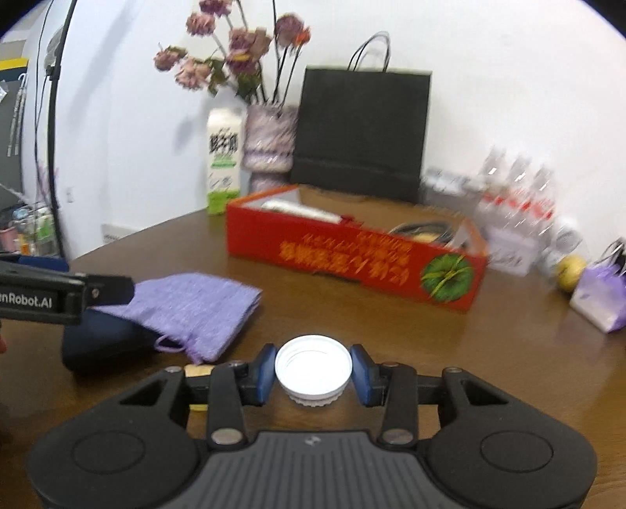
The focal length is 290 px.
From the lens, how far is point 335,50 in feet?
1.67

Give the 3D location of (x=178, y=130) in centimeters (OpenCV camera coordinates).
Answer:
(-41.0, -46.3, 73.0)

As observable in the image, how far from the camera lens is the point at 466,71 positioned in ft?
1.42

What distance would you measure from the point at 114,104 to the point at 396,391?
1.28 metres

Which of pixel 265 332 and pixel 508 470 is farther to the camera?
pixel 265 332

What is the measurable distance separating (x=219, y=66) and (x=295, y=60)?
175 mm

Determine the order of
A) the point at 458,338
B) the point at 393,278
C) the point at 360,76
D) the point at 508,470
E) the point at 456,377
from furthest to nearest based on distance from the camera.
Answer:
the point at 360,76
the point at 393,278
the point at 458,338
the point at 456,377
the point at 508,470

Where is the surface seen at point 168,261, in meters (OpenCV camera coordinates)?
(-0.198, -0.029, 0.361)

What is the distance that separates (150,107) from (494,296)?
1.07 m

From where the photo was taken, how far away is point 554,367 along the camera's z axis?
21.3 centimetres

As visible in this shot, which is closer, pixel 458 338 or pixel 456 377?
pixel 456 377

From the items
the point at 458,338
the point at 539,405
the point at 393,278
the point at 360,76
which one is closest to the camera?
the point at 539,405

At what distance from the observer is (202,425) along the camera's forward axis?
147mm

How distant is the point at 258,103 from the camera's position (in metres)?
0.51

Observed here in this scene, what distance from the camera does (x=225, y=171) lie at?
55.8 centimetres

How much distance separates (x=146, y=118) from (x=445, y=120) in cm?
90.4

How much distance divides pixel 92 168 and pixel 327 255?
1.25 m

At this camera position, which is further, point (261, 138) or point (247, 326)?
point (261, 138)

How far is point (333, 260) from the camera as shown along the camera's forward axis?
0.34 meters

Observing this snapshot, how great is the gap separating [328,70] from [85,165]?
3.933ft

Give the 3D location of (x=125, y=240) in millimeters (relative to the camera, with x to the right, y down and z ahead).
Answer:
(-325, -71, 424)

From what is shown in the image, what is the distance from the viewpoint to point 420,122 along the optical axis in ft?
1.40

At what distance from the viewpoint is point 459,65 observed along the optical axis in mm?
432
